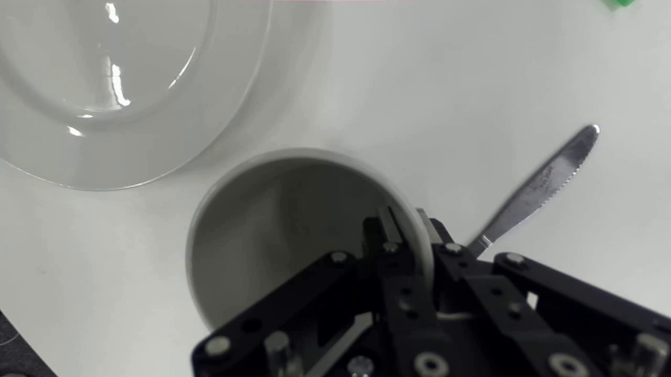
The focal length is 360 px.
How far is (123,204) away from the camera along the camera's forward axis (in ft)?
0.88

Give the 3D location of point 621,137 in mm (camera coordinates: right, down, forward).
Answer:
(170, -30, 210)

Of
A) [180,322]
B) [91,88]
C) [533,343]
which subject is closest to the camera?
[533,343]

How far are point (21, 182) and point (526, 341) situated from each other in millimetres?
347

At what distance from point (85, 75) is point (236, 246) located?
166 mm

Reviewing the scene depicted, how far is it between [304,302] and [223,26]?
0.18 m

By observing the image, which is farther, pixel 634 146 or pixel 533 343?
pixel 634 146

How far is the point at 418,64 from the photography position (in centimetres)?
21.7

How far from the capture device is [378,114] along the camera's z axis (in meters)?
0.23

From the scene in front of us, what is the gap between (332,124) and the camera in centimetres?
23.2

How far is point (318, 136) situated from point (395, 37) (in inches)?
2.98

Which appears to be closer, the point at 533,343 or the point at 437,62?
the point at 533,343

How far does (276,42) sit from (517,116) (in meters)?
0.15

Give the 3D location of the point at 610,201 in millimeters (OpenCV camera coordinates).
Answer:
(170, 8, 218)

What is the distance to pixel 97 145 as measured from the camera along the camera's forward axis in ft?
0.79

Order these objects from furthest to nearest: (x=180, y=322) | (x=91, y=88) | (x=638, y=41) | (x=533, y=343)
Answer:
1. (x=180, y=322)
2. (x=91, y=88)
3. (x=638, y=41)
4. (x=533, y=343)

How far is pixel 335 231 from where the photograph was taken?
0.23 metres

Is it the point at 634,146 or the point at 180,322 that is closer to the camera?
the point at 634,146

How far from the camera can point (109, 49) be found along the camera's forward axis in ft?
0.77

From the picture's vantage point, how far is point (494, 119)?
217mm

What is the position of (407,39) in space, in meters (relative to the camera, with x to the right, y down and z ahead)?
(0.046, -0.089, 0.215)

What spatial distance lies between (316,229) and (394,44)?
125 mm

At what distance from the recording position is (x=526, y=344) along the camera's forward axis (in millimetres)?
74
